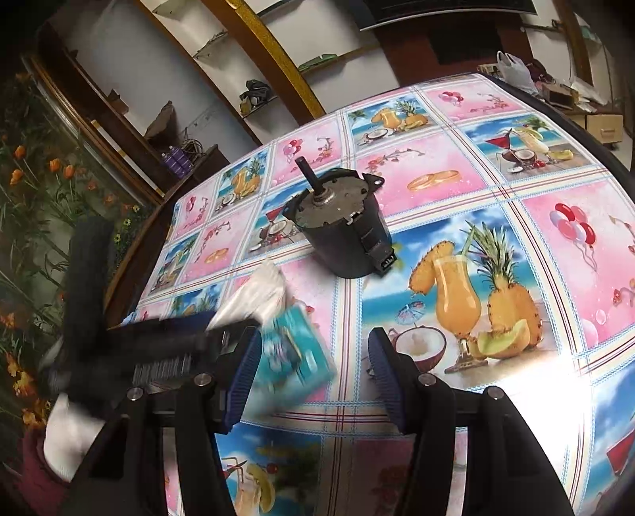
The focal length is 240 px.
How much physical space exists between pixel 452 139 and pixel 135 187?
4.900 feet

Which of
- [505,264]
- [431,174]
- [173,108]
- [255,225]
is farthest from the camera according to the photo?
[173,108]

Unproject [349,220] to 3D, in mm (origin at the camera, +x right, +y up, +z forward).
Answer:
(21, 29, 143)

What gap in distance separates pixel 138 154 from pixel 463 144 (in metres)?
1.679

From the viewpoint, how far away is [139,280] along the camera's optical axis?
3.268 ft

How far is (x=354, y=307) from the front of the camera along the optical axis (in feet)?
0.557

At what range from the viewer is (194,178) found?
128.2 cm

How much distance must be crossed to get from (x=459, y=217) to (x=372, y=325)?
0.352ft

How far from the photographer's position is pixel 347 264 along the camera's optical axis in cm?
17.3

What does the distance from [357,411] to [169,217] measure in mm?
1466

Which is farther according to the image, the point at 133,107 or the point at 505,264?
the point at 133,107

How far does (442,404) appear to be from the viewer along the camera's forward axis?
6.1 cm

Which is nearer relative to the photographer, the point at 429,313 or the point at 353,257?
the point at 429,313

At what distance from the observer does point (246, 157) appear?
1.511ft

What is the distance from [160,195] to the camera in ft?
3.969

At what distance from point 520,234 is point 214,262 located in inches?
13.47

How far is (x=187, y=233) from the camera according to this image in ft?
1.505

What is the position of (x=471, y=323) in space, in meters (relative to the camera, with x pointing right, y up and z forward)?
(0.092, -0.032, 0.119)

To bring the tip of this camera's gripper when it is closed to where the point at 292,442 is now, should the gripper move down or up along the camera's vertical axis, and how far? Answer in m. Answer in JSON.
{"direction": "down", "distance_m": 0.076}

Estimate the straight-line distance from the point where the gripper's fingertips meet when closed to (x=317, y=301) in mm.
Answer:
62

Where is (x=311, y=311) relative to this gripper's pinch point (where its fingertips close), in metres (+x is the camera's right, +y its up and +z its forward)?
(-0.003, 0.004, 0.057)

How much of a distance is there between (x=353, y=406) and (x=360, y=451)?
0.095ft

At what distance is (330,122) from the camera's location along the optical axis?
378mm

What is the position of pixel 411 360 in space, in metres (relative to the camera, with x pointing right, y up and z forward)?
(0.040, -0.037, 0.090)

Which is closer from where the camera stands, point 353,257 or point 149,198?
point 353,257

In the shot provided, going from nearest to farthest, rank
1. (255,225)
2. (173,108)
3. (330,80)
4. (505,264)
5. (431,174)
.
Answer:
(505,264), (431,174), (255,225), (330,80), (173,108)

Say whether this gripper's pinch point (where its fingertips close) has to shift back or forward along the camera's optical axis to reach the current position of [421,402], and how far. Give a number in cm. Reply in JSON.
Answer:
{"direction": "back", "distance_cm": 6.1}
